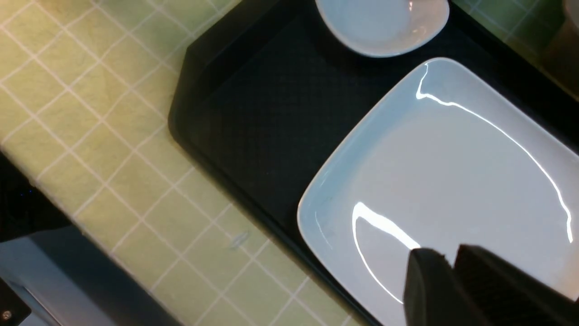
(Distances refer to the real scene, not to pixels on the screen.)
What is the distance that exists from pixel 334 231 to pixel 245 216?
0.262 ft

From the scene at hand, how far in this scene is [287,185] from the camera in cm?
37.0

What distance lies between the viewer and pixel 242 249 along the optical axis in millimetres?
359

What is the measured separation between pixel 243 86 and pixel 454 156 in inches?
8.31

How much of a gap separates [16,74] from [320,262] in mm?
336

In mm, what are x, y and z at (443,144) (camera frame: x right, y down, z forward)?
(139, -25, 389)

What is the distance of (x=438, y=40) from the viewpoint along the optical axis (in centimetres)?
41.2

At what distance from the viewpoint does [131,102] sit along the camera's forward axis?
1.275ft

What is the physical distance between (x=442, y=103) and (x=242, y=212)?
21.7cm

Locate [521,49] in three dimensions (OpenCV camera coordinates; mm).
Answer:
(227, -123, 416)

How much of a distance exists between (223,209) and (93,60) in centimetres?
19.4

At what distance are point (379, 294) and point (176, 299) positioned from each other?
171 mm

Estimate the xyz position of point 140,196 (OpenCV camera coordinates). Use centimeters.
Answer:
(-13.9, 2.3, 36.6)

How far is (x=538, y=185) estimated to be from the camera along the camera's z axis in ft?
1.253

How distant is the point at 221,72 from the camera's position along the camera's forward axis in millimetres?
386

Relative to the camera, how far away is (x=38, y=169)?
368 millimetres

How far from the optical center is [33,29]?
40.5 cm

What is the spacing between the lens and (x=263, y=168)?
37.3cm
